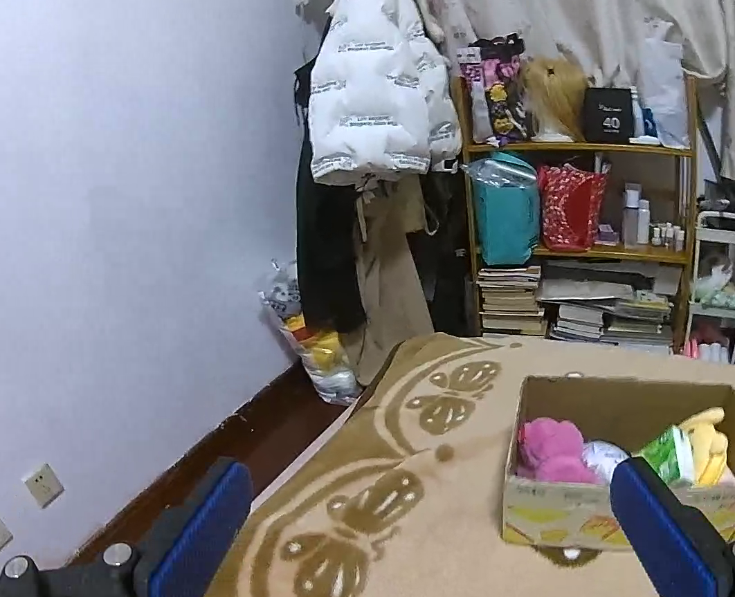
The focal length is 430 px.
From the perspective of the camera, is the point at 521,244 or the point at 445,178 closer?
the point at 521,244

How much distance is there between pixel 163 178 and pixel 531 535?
3.753 feet

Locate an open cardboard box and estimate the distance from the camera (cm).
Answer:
(576, 510), 29.6 cm

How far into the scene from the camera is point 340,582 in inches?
13.91

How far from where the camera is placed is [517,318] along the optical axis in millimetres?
1289

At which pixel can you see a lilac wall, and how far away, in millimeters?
(92, 198), 880 millimeters

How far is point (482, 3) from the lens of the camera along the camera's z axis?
1155mm

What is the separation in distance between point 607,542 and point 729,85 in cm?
137.4

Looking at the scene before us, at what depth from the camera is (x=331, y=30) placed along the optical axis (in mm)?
964

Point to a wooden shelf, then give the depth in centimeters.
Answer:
(634, 253), 107.6 centimeters

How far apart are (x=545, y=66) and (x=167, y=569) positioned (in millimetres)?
1347

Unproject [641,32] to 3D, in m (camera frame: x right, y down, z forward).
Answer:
(0.778, -0.845, 0.913)

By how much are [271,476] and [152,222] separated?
0.792 metres

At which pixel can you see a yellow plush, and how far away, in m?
(711, 441), 0.266 m

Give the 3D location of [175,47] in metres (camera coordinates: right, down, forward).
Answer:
(-0.578, -0.727, 0.990)

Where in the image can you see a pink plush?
[552,451]

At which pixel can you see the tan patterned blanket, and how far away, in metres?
(424, 586), 0.329 metres

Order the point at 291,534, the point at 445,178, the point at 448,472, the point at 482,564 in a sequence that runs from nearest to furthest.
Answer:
1. the point at 482,564
2. the point at 291,534
3. the point at 448,472
4. the point at 445,178

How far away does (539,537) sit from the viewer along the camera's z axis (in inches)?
13.05

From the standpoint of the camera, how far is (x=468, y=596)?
30.9 cm

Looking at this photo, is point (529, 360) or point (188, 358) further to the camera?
point (188, 358)

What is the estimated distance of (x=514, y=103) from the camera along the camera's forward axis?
3.650ft

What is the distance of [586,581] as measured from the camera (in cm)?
28.9
